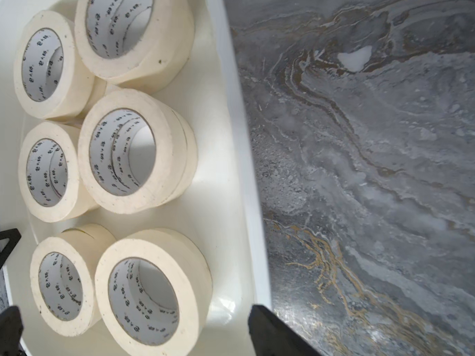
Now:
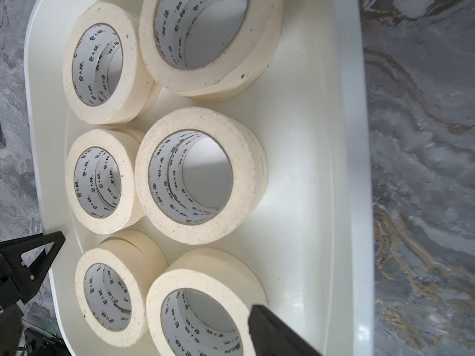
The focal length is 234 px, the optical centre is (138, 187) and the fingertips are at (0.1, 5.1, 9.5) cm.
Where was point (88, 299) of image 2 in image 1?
[44, 294]
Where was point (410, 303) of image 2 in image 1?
[344, 326]
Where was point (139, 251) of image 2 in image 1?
[91, 238]
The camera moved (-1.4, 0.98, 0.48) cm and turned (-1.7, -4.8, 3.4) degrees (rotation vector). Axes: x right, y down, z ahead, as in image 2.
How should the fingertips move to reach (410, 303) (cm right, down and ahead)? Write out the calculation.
Match in image 1: (344, 326)
Lens distortion: small
Without the rotation = (344, 326) rotated by (1.7, 4.8, -3.4) degrees = (386, 314)
Shift in x = 386 − 410 = -24 px
Pixels from centre = 386 − 138 = 248 px
Depth = (focal length × move right − pixels from centre × move ahead) / shift = (234 × (-1.4) − 248 × 0.48) / (-24) = (-327.6 − 119.04) / (-24) = -446.64 / (-24) = 18.6 cm
Right of the camera ≈ 21.7 cm
Down from the camera ≈ 8.6 cm
From the fingertips = (right, down, depth) − fingertips = (21.7, 8.6, 18.6) − (0.1, 5.1, 9.5) = (21.6, 3.5, 9.1) cm
If I closed now, would that point be between the fingertips? no
